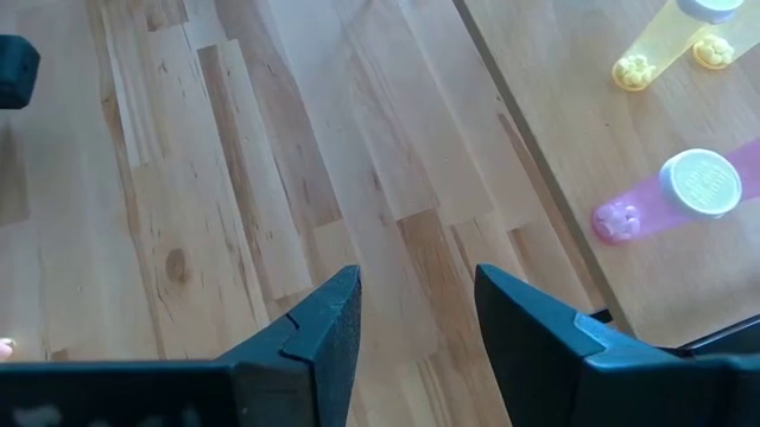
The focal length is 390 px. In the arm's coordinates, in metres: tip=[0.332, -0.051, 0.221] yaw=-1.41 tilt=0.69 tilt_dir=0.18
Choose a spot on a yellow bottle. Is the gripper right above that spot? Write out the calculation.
Yellow bottle: pixel (666, 48)
Where the gripper would land: (403, 324)
Gap right in the image ≈ 0.132 m
Gap up in the image ≈ 0.127 m
Image right, in the arm's axes = (cos(yaw), sin(yaw)) = (cos(-1.41), sin(-1.41)) = (0.160, -0.987)
Image up, in the arm's axes = (-sin(yaw), cos(yaw)) = (0.987, 0.160)
Move = gap right · image right + gap up · image up = 0.132 · (0.160, -0.987) + 0.127 · (0.987, 0.160) = (0.146, -0.110) m
Goal = tip + move = (0.332, -0.051) + (0.146, -0.110) = (0.478, -0.161) m
Distance to move = √(0.146² + (-0.110)²) = 0.183 m
Lined up (within 0.02 m)? 0.183 ≥ 0.02, so no
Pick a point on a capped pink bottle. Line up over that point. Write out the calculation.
Capped pink bottle: pixel (683, 189)
Where the gripper would land: (403, 324)
Gap right in the image ≈ 0.097 m
Gap up in the image ≈ 0.036 m
Image right, in the arm's axes = (cos(yaw), sin(yaw)) = (cos(-1.41), sin(-1.41)) = (0.160, -0.987)
Image up, in the arm's axes = (-sin(yaw), cos(yaw)) = (0.987, 0.160)
Move = gap right · image right + gap up · image up = 0.097 · (0.160, -0.987) + 0.036 · (0.987, 0.160) = (0.051, -0.090) m
Goal = tip + move = (0.332, -0.051) + (0.051, -0.090) = (0.383, -0.141) m
Distance to move = √(0.051² + (-0.090)²) = 0.103 m
Lined up before the move (within 0.02 m)? 0.103 ≥ 0.02, so no
